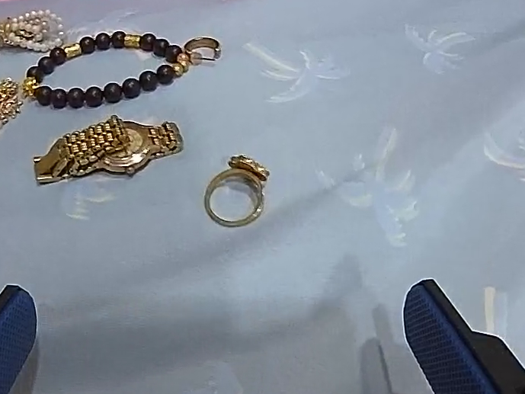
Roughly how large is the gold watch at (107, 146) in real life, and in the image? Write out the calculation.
Actual span ≈ 5.3 cm
Edges: (45, 153), (182, 139)
Apparent span = sqrt((182 - 45)^2 + (153 - 139)^2) = 138 px
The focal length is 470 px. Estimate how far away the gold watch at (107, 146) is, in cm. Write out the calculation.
Depth = focal length * actual span / apparent span = 470 * 5.3 / 138 = 18.1 cm
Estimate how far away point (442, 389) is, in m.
0.089
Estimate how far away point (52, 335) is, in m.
0.128
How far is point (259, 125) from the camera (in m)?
0.188
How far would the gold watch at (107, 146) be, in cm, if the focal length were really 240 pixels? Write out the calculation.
Depth = focal length * actual span / apparent span = 240 * 5.3 / 138 = 9.2 cm
